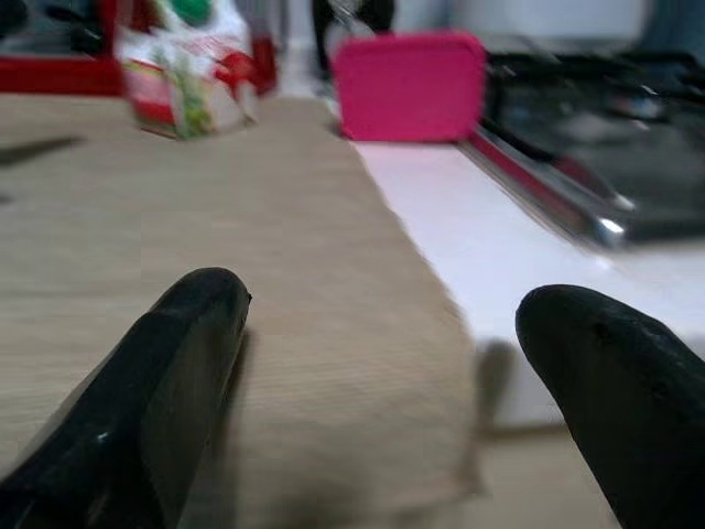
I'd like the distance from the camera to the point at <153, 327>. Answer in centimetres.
Around 7 centimetres
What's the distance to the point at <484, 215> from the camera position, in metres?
Around 0.20 metres
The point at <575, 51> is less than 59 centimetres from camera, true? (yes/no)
Yes
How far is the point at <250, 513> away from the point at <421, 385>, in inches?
Around 2 inches
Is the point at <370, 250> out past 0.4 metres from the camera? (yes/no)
No
